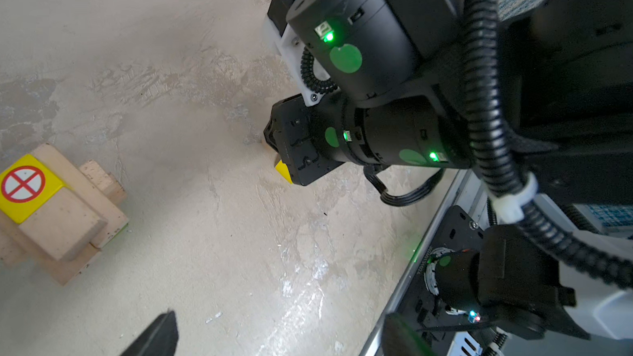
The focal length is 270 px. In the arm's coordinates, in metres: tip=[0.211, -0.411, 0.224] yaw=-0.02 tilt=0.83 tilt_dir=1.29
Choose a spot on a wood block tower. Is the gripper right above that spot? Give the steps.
Wood block tower: at (49, 214)
Where the gripper would land: (222, 264)
Offset right in the image ≈ -0.113 m
Offset up in the image ≈ 0.035 m
Image right, in the arm's axes = (cos(yaw), sin(yaw)) = (cos(-0.02), sin(-0.02)) = (1.000, -0.020)
Image up, in the arm's axes = (-sin(yaw), cos(yaw)) = (0.020, 1.000)
Move = offset right × image right + offset up × image up = -0.113 × (1.000, -0.020) + 0.035 × (0.020, 1.000) = (-0.112, 0.037) m
Target = tip + move = (0.211, -0.411) + (-0.112, 0.037) = (0.099, -0.374) m
Length of the move = √((-0.112)² + 0.037²) = 0.118 m
Lined up (within 0.02 m)? 0.118 ≥ 0.02, so no
